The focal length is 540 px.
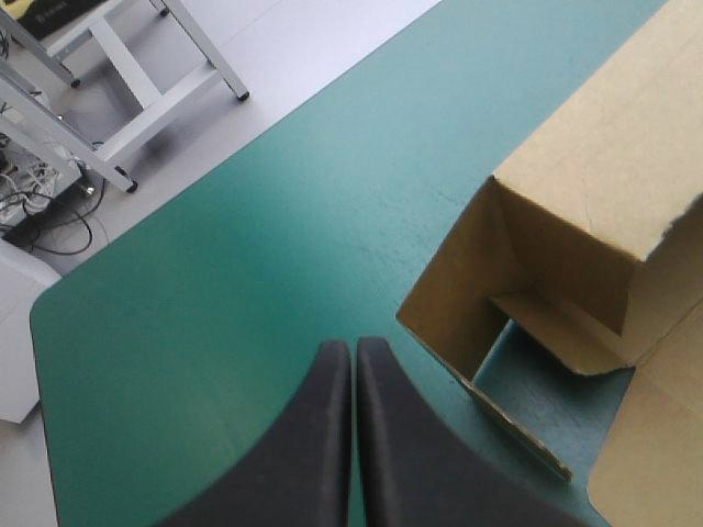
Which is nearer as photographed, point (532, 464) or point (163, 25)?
point (532, 464)

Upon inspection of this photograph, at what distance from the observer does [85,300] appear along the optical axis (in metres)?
0.70

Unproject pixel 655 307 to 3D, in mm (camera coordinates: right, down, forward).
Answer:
(242, 56, 432)

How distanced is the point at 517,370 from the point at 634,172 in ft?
0.67

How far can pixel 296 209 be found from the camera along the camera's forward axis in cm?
63.3

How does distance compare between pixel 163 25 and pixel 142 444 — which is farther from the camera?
pixel 163 25

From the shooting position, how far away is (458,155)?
582mm

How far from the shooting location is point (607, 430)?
0.40 metres

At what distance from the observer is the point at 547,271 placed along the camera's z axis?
0.38m

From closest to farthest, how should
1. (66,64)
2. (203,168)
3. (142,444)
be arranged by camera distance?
(142,444) → (203,168) → (66,64)

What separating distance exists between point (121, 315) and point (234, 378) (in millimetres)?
196

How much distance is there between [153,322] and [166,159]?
5.940 feet

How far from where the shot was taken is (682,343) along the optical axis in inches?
16.26

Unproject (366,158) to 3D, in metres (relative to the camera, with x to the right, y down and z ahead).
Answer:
(0.022, -0.091, 0.631)

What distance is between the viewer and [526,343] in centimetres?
45.8

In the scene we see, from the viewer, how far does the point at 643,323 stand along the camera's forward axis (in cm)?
42.9

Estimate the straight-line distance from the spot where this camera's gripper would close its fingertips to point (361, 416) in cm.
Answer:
2.1

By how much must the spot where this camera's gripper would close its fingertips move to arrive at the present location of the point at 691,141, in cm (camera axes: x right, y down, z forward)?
(18.9, -8.4, 18.3)

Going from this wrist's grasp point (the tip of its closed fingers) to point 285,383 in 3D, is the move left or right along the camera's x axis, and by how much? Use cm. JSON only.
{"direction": "left", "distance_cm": 6.2}

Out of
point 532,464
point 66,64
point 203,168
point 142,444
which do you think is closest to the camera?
point 532,464

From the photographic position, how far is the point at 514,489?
66 mm

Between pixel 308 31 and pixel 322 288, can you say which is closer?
pixel 322 288

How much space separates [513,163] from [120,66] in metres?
2.58

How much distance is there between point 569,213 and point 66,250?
7.429 ft

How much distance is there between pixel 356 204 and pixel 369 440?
1.707 feet

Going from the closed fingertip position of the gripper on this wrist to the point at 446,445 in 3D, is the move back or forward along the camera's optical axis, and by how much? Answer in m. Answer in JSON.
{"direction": "back", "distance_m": 0.044}

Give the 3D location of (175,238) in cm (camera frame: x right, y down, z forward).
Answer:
(-21.7, 0.3, 68.9)
